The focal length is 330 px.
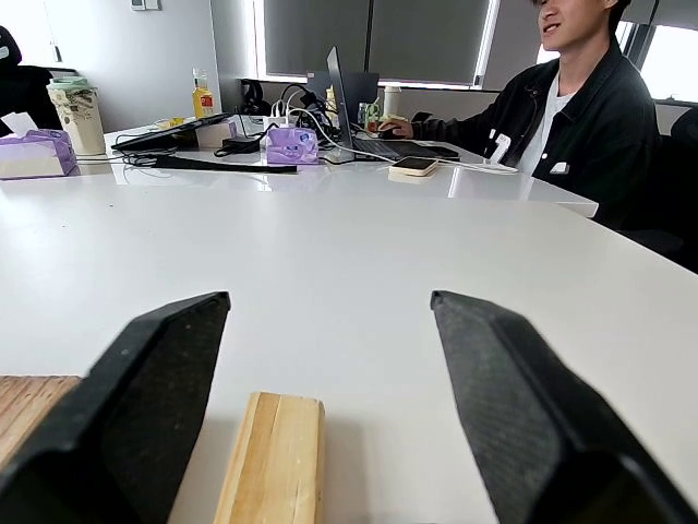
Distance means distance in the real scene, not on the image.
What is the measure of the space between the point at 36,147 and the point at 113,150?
221 millimetres

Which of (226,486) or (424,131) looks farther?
(424,131)

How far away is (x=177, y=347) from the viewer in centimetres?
7.2

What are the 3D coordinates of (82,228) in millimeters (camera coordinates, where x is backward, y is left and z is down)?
(-368, 290, -58)

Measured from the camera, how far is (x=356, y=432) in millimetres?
158

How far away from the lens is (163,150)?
76.3 centimetres

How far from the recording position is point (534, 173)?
82.8 centimetres

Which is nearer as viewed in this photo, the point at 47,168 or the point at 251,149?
the point at 47,168

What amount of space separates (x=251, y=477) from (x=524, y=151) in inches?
40.12

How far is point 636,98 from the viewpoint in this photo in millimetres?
710

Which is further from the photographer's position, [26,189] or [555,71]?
[555,71]

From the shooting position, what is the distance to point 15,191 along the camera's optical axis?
0.48 meters

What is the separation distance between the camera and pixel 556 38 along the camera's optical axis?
2.562 ft

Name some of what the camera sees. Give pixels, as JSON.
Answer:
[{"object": "open laptop", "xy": [339, 100]}, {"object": "bottle", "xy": [202, 95]}]

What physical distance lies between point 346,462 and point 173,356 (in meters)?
0.11

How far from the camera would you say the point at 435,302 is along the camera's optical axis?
0.329 ft

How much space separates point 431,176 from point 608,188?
37.9 cm

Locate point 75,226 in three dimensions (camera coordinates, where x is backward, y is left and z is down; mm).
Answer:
(-373, 302, -61)
